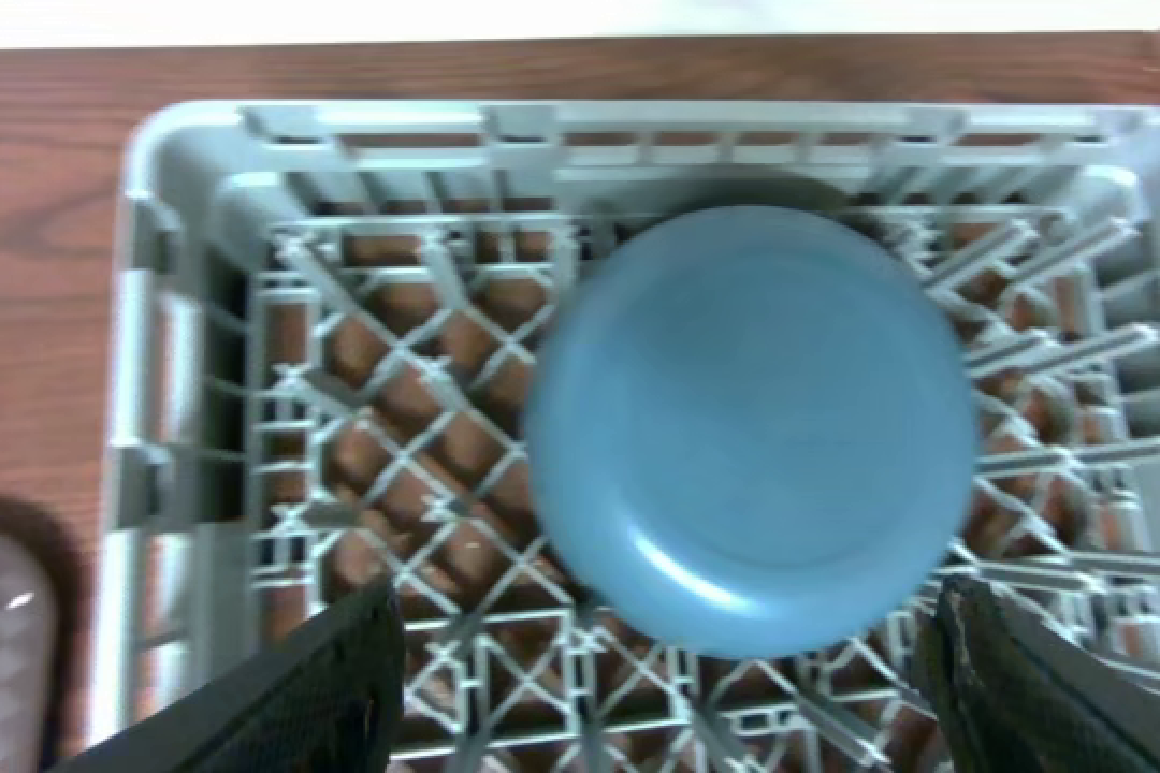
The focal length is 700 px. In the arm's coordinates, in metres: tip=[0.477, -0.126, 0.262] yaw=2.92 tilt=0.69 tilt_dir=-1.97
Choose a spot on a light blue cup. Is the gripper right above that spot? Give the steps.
Light blue cup: at (755, 426)
Spot straight below the gripper: (589, 585)
Error right in the picture ≈ 0.060 m
Error up in the picture ≈ 0.059 m
Picture right, in the arm's axes = (cos(yaw), sin(yaw)) = (cos(2.92), sin(2.92)) = (-0.976, 0.220)
Picture up, in the arm's axes = (-sin(yaw), cos(yaw)) = (-0.220, -0.976)
Move = error right × picture right + error up × picture up = 0.060 × (-0.976, 0.220) + 0.059 × (-0.220, -0.976) = (-0.072, -0.044) m
New position = tip + move = (0.477, -0.126) + (-0.072, -0.044) = (0.405, -0.170) m
Length of the move = √((-0.072)² + (-0.044)²) = 0.084 m
Lined up (within 0.02 m)? 0.084 ≥ 0.02, so no
